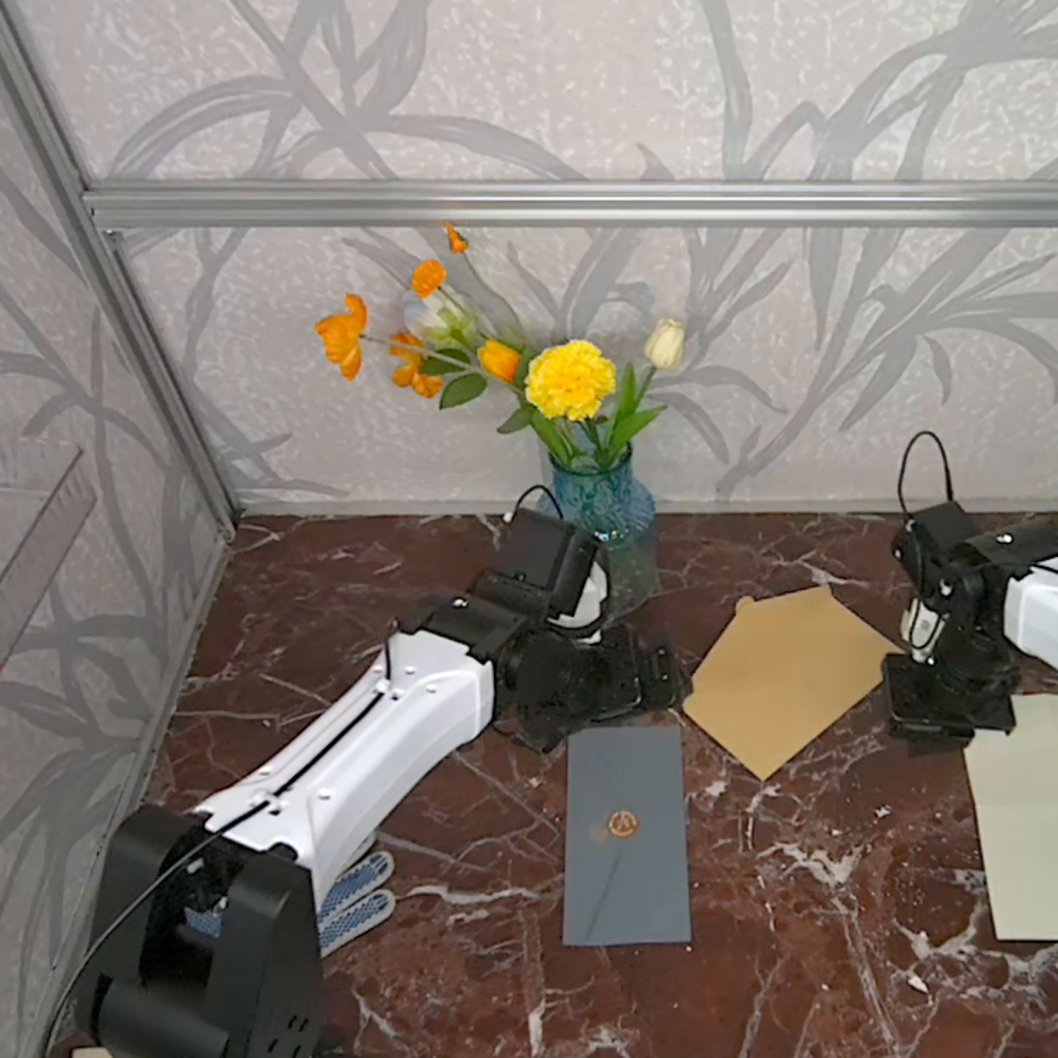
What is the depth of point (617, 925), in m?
0.910
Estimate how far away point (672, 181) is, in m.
0.969
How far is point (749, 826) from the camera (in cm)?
97.5
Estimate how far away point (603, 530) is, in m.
1.050
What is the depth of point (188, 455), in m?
1.164
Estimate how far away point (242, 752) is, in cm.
103.2
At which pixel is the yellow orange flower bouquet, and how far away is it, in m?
(444, 340), 1.029 m
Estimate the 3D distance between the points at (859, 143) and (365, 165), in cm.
44.7
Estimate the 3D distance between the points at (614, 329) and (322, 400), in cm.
33.7
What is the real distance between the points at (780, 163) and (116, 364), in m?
0.685
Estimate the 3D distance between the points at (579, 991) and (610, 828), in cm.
15.1
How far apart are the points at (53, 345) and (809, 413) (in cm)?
74.8
